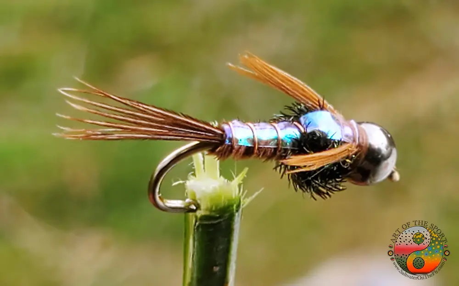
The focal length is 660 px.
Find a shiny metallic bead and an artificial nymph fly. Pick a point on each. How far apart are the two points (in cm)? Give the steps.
Shiny metallic bead: at (376, 157), depth: about 3.2 cm
Artificial nymph fly: at (276, 138), depth: about 3.0 cm
Gap in the image plane: about 0.5 cm
Depth gap = 3.2 - 3.0 = 0.2 cm
Total distance = sqrt(gap in the image plane^2 + depth gap^2) = sqrt(0.5^2 + 0.2^2) = 0.5 cm
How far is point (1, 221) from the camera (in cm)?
4.8
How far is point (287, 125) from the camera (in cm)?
3.1
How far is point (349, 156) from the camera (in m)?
0.032
